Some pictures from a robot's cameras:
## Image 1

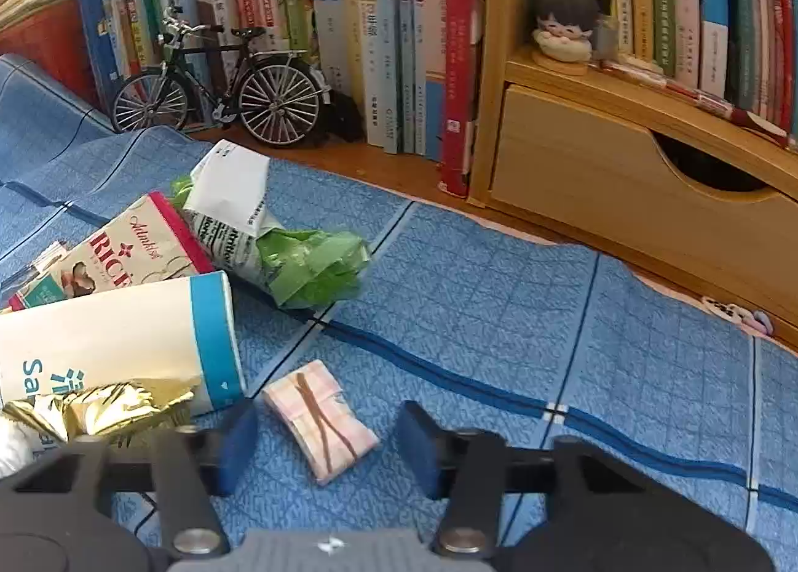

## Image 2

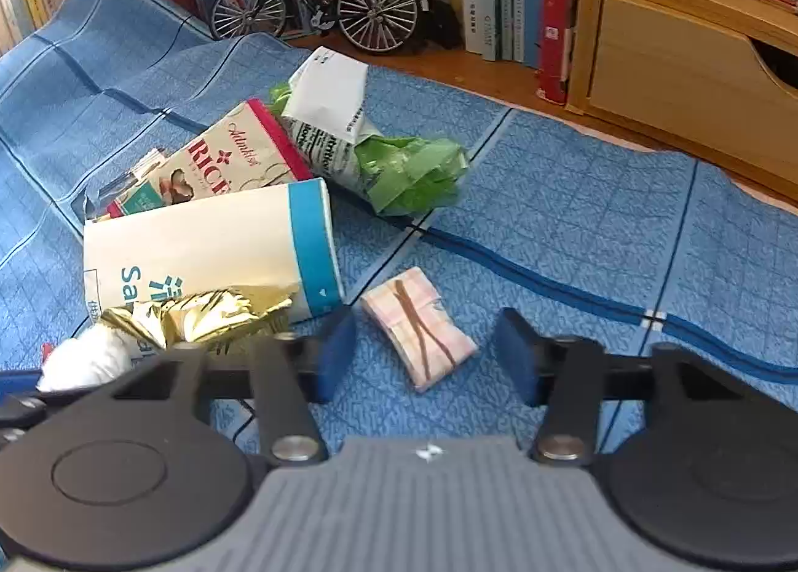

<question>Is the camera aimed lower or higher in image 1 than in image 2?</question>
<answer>higher</answer>
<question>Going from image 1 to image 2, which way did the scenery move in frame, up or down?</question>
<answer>up</answer>
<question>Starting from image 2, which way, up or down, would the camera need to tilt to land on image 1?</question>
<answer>up</answer>
